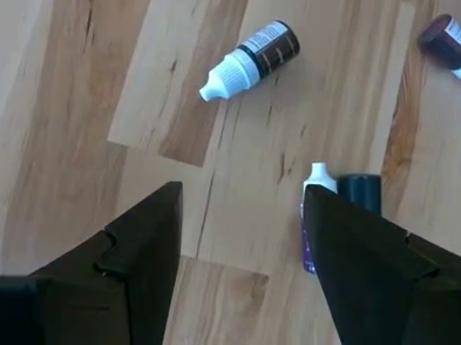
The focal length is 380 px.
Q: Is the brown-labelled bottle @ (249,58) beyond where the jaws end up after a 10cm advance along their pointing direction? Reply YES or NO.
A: NO
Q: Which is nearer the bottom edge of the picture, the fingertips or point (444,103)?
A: the fingertips
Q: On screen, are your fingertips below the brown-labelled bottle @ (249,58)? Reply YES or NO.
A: YES
